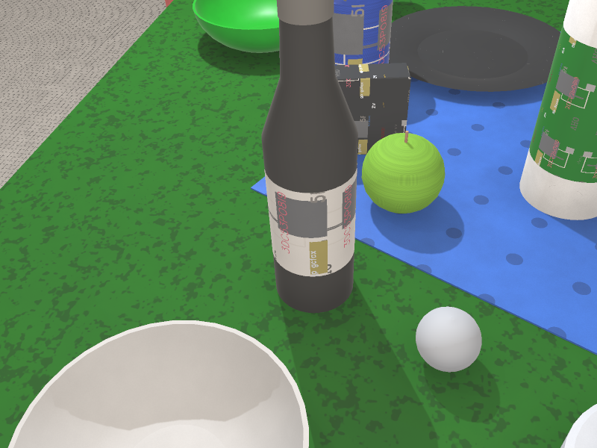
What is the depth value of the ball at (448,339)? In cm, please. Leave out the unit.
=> 36.5
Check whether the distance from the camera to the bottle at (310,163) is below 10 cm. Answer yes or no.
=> No
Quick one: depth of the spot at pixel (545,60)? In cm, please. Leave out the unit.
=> 67.8
